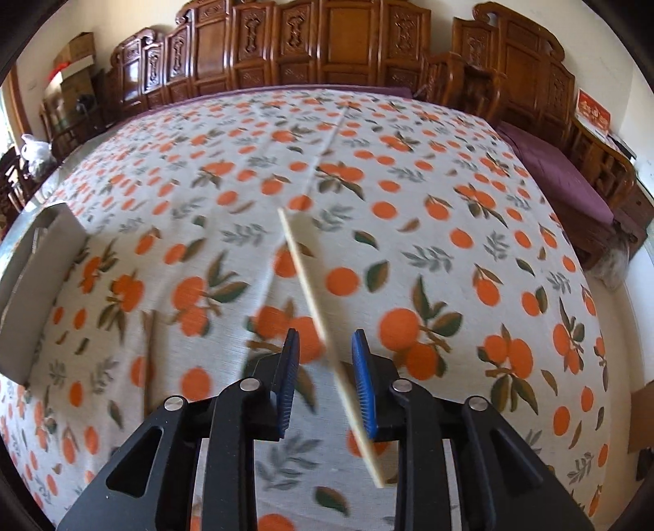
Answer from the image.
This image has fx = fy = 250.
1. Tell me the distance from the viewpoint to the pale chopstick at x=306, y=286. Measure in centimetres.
approximately 15.3 centimetres
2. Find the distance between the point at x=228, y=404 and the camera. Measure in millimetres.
approximately 66 millimetres
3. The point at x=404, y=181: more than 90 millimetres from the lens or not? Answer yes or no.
yes
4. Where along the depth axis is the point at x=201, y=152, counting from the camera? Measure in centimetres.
approximately 27.6 centimetres
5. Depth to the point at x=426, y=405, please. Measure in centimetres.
approximately 6.6 centimetres
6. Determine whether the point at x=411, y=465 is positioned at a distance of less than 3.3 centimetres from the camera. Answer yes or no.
no
